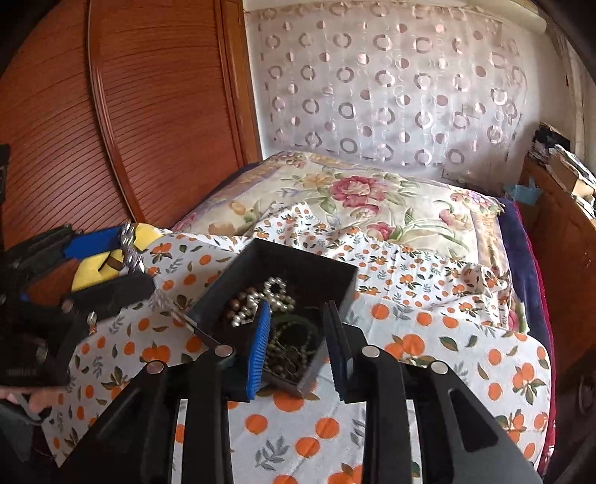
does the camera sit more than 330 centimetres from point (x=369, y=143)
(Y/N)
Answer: N
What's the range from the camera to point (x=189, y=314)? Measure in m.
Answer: Roughly 0.195 metres
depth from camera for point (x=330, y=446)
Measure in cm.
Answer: Roughly 14.0 centimetres
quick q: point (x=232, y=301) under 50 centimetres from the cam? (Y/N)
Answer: Y
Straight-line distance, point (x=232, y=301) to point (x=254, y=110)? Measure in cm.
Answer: Roughly 223.7 centimetres
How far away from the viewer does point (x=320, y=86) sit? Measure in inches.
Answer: Roughly 61.4 inches
